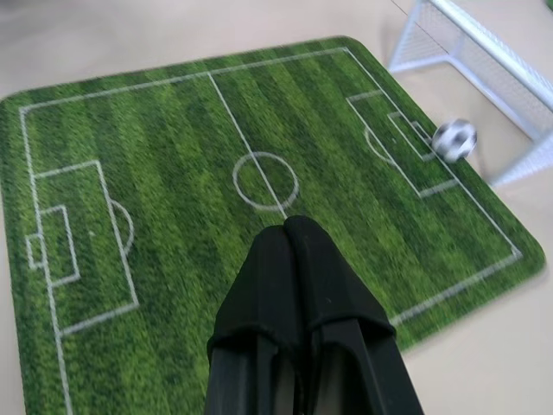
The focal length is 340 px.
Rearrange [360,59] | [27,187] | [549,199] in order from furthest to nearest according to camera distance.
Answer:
[360,59]
[549,199]
[27,187]

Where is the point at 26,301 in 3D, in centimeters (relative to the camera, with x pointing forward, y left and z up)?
(13.2, 9.6, -3.7)

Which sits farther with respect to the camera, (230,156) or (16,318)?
(230,156)

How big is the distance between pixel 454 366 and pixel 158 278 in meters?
0.13

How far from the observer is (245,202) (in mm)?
167

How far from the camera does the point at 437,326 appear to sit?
14.6 cm

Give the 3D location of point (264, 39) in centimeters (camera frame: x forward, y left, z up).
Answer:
(23.9, 0.5, 11.8)

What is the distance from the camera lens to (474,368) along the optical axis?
0.453 feet

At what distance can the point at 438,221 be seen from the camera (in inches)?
6.83

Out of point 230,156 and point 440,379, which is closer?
point 440,379

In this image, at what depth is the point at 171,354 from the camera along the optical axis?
5.06 inches

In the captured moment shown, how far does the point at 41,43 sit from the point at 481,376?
0.29 metres

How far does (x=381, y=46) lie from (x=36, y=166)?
23.4 centimetres

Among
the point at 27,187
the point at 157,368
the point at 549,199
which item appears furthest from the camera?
the point at 549,199

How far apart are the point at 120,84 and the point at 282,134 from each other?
10.0cm

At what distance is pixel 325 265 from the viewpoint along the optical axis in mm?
73

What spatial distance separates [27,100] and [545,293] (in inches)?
11.07

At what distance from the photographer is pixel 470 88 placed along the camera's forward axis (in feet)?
0.76

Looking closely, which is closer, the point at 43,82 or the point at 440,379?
the point at 440,379

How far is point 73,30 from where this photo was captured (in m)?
0.22

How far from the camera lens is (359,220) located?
168mm

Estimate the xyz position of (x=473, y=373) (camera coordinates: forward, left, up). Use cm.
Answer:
(13.7, -8.2, -6.8)

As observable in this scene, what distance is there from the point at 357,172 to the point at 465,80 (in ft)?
0.41
